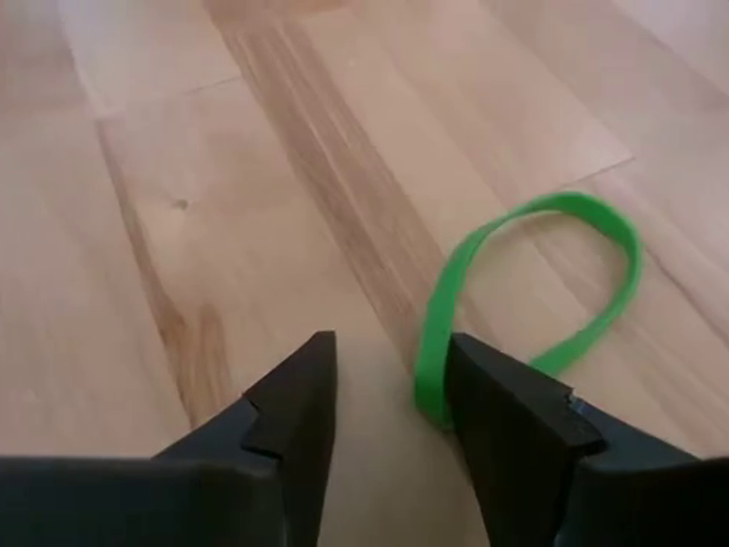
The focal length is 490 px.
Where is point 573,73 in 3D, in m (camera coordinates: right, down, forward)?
(0.068, -0.065, 0.163)

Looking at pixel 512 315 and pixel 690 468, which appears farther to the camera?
pixel 512 315

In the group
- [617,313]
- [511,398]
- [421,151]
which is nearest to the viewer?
[511,398]

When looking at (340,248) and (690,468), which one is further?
(340,248)

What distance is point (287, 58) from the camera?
0.156 metres

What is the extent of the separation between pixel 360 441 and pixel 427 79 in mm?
112

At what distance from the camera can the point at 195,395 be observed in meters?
0.106

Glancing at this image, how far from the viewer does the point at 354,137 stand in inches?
5.65

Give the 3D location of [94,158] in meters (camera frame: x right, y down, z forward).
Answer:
(-0.075, -0.032, 0.134)

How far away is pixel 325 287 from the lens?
120mm

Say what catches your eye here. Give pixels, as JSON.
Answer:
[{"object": "green rubber band", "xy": [526, 297]}]

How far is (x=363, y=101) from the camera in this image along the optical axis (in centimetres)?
15.0

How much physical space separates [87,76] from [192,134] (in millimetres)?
41

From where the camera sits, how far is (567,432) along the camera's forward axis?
0.212ft

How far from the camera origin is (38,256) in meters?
0.120

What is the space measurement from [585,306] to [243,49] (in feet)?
0.418

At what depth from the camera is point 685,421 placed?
0.111 meters

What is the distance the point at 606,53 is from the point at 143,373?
6.82 inches
